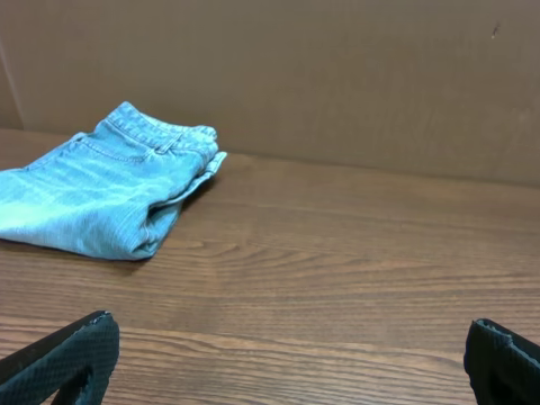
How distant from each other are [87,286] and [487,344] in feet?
1.104

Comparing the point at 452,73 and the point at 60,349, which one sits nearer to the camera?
the point at 60,349

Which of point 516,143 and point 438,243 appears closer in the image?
point 438,243

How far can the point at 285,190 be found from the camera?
52.7 centimetres

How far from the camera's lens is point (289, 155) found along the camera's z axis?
2.052 feet

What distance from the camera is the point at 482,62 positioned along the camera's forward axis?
0.510 meters

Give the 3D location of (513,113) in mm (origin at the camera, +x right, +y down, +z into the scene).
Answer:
(387, -142, 551)

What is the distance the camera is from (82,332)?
0.274 ft

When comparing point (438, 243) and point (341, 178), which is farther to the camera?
point (341, 178)

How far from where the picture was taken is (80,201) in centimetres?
40.0

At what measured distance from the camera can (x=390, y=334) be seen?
31.3 cm

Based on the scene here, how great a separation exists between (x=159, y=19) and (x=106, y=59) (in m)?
0.107

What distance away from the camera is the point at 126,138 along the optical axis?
0.519m

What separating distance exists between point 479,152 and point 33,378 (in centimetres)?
66.9

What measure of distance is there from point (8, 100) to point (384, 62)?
1.977 feet

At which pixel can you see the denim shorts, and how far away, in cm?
[81, 185], 43.8 cm

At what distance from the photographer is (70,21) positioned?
21.27 inches

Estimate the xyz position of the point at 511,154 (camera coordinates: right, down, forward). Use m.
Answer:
(0.411, -0.082, 0.593)
